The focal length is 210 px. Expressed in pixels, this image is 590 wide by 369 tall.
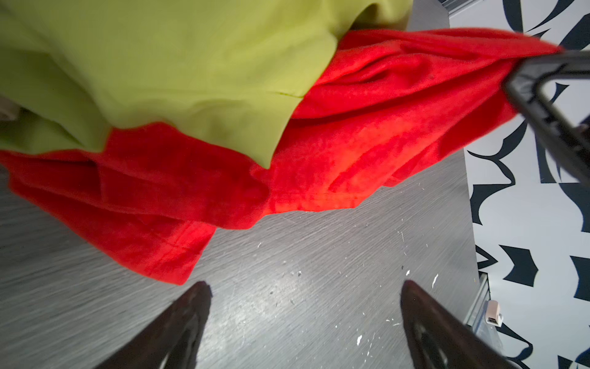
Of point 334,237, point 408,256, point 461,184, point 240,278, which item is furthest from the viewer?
point 461,184

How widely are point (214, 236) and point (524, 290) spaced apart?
32.82 inches

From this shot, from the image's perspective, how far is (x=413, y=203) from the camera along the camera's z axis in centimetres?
36.1

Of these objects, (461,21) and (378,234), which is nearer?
(378,234)

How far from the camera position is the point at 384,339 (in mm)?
284

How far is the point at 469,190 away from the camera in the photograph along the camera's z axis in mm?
571

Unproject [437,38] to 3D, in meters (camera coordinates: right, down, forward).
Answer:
(0.070, -0.067, 0.107)

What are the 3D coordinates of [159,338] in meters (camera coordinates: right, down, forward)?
(-0.044, 0.047, 0.064)

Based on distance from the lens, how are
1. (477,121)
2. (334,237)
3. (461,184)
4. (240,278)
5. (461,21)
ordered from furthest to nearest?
(461,21), (461,184), (334,237), (240,278), (477,121)

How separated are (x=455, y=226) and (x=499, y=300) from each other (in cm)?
35.4

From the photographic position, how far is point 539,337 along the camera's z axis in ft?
1.83

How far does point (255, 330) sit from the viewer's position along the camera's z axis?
0.568ft

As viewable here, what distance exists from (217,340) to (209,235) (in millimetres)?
75

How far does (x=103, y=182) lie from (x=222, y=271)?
94 mm

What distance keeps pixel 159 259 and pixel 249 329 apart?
9.1 cm

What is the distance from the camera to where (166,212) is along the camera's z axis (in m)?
0.13

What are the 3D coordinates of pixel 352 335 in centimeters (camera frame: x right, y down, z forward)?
(6.1, 17.8, 24.6)

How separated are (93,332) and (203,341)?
64 mm

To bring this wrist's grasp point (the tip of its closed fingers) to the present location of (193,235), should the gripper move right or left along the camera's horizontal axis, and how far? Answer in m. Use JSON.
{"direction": "left", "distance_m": 0.075}

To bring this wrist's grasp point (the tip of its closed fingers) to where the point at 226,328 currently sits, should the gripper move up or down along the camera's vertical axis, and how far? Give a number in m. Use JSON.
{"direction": "down", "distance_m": 0.058}

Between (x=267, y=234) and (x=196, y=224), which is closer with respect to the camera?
(x=196, y=224)

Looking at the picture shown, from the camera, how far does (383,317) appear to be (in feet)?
0.94

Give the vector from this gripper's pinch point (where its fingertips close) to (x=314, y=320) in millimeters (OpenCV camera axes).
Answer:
(14, 88, 119)

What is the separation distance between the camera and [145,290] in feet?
0.43

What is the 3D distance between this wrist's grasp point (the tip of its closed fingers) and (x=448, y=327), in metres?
0.06

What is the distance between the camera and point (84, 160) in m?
0.11

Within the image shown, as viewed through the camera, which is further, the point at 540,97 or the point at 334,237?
the point at 334,237
